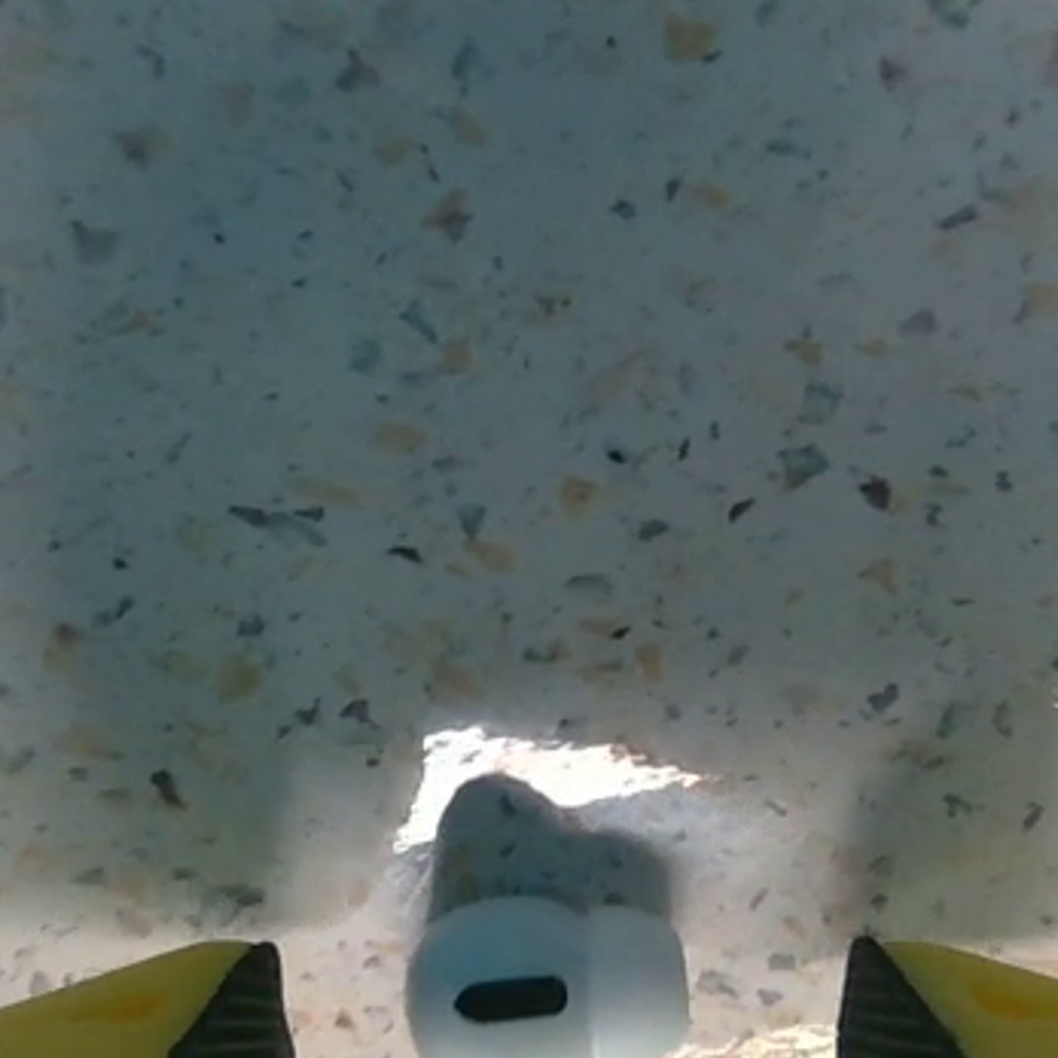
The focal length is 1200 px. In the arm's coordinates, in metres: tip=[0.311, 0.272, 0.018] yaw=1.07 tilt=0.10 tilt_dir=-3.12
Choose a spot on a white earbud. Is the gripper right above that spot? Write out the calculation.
White earbud: at (532, 992)
Spot straight below the gripper: (564, 1004)
Gap right in the picture: about -0.002 m
Gap up in the picture: about 0.004 m
Picture right, in the arm's axes = (cos(yaw), sin(yaw)) = (cos(1.07), sin(1.07)) = (0.480, 0.877)
Picture up, in the arm's axes = (-sin(yaw), cos(yaw)) = (-0.877, 0.480)
Move = gap right * picture right + gap up * picture up = -0.002 * (0.480, 0.877) + 0.004 * (-0.877, 0.480) = (-0.004, 0.000) m
Target = tip + move = (0.311, 0.272) + (-0.004, 0.000) = (0.307, 0.272) m
Distance to move = sqrt((-0.004)^2 + 0.000^2) = 0.004 m
Lined up (within 0.02 m)? 0.004 < 0.02, so yes
